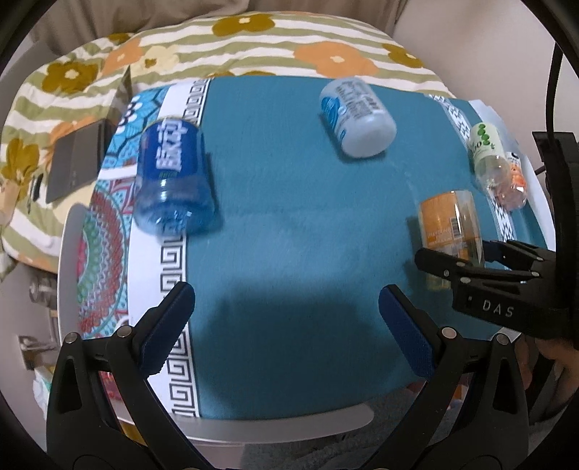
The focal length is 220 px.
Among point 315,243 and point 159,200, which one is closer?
point 159,200

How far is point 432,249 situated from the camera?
0.16m

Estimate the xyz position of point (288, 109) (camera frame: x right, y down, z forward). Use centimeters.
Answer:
(0.0, -13.6, 24.7)

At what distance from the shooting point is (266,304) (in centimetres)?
17.1

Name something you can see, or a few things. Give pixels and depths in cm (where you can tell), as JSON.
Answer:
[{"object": "teal cloth", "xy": [290, 203], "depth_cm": 20.4}, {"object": "floral striped cushion", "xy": [253, 43], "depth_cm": 60.2}, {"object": "small round white table", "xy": [282, 427]}, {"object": "blue cup", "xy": [174, 177], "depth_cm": 14.0}, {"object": "white cup", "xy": [356, 118], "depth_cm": 18.1}, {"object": "green-labelled clear cup", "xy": [492, 159]}]

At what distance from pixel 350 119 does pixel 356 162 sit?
54 millimetres

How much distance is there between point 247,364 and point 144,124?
0.969 ft

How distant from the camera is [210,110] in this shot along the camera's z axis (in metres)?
0.24

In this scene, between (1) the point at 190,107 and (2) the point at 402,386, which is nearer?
(2) the point at 402,386

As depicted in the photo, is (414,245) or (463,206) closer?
(463,206)

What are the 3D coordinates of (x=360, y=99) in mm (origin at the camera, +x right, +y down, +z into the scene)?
(69, -117, 183)

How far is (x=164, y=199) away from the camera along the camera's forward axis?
0.453 feet

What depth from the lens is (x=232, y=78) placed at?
264 millimetres

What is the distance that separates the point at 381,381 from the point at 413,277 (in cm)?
10.4

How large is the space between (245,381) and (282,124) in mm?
259

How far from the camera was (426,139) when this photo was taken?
10.13 inches

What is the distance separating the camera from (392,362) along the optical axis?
0.16m

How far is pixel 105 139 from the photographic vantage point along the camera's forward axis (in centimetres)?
45.5
